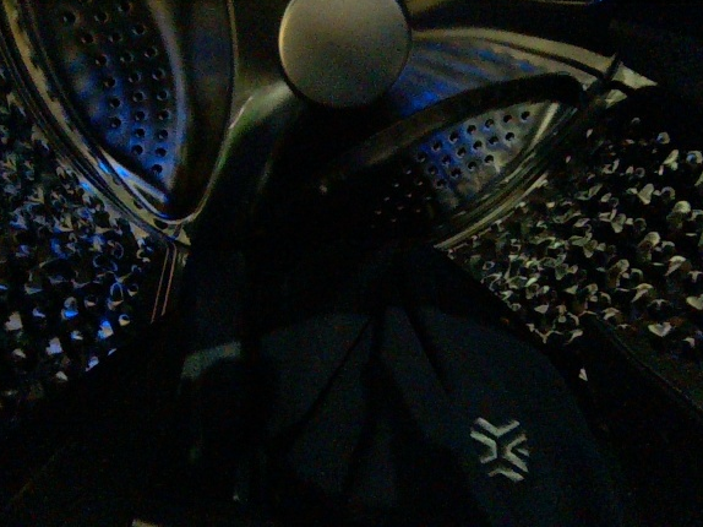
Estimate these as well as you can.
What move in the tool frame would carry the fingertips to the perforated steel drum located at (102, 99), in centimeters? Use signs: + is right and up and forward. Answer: -19.1, -2.9, 30.6
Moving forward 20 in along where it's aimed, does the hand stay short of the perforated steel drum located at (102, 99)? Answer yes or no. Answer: no
